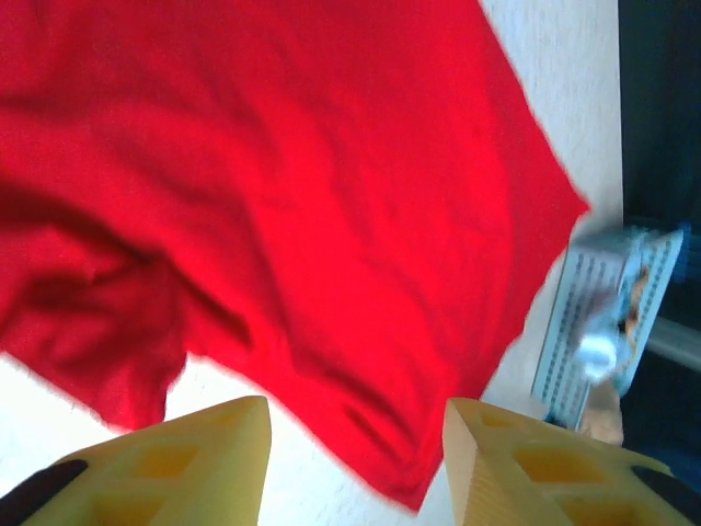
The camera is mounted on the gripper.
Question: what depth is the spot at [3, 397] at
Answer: 23.3 cm

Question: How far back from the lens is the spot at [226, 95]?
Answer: 24.1 cm

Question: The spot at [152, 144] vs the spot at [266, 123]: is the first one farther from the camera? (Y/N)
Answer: N

